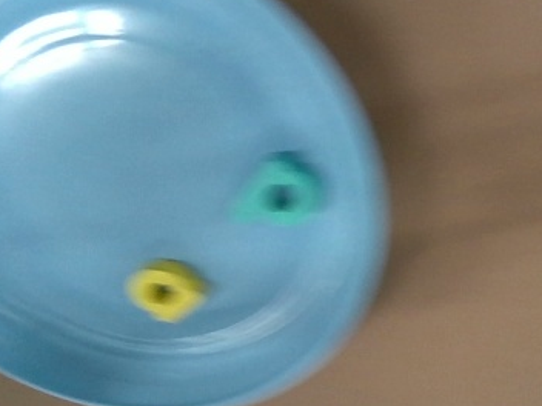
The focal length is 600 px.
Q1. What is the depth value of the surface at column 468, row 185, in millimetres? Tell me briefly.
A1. It's roughly 220mm from the lens.

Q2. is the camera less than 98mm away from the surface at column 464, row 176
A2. no

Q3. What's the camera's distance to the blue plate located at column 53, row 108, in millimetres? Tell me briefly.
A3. The camera is 235mm from the blue plate located at column 53, row 108.

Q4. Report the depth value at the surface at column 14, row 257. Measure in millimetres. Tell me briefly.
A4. I'd say 268mm.

